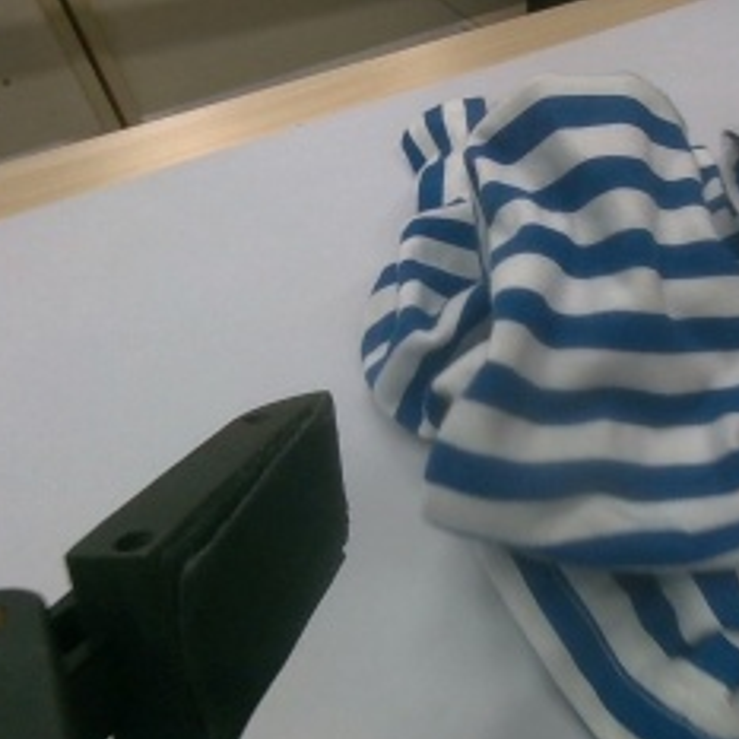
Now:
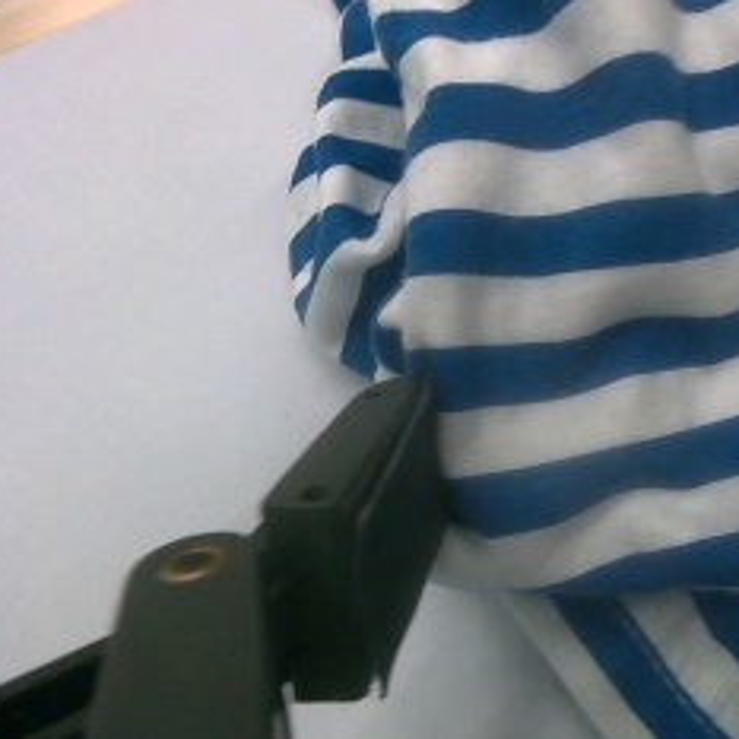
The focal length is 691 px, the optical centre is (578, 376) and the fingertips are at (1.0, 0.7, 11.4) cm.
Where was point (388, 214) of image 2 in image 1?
[447, 315]
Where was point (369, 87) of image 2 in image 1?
[439, 230]
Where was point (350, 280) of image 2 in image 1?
[412, 360]
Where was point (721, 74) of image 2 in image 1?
[681, 247]
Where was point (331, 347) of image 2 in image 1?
[390, 406]
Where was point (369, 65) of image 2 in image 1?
[443, 215]
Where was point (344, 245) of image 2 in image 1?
[413, 334]
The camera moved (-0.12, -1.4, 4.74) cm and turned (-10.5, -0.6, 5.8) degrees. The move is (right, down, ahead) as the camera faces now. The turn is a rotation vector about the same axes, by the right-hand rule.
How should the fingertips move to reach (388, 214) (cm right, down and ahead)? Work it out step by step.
In image 1: (447, 315)
Lens distortion: small
With the camera's turn undone = (447, 315) rotated by (10.5, 0.6, -5.8) degrees = (438, 198)
Parallax in x = 438 - 388 = 50 px
Pixels from centre = 438 - 578 = -140 px
Depth = (focal length * move right - pixels from centre * move ahead) / parallax = (691 * (-0.12) - (-140) * 4.74) / 50 = (-82.92 - (-663.6)) / 50 = 580.68 / 50 = 11.6 cm
Right of the camera = (x - centre x) * depth / focal length = (388 - 578) * 11.6 / 691 = -3.2 cm
Down from the camera = (y - centre y) * depth / focal length = (214 - 376) * 11.6 / 691 = -2.7 cm
Offset = (right, down, depth) - fingertips = (-3.2, -2.7, 11.6) - (1.0, 0.7, 11.4) = (-4.2, -3.4, 0.2) cm
Between the fingers? no
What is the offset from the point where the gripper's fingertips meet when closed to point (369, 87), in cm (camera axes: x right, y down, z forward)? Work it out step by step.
In image 1: (439, 230)
Lens distortion: small
With the camera's turn undone = (439, 230) rotated by (10.5, 0.6, -5.8) degrees = (417, 107)
Parallax in x = 417 - 369 = 48 px
Pixels from centre = 417 - 578 = -161 px
Depth = (focal length * move right - pixels from centre * move ahead) / parallax = (691 * (-0.12) - (-161) * 4.74) / 48 = (-82.92 - (-763.14)) / 48 = 680.22 / 48 = 14.2 cm
Right of the camera = (x - centre x) * depth / focal length = (369 - 578) * 14.2 / 691 = -4.3 cm
Down from the camera = (y - centre y) * depth / focal length = (87 - 376) * 14.2 / 691 = -5.9 cm
Offset = (right, down, depth) - fingertips = (-4.3, -5.9, 14.2) - (1.0, 0.7, 11.4) = (-5.3, -6.6, 2.8) cm
Between the fingers? no
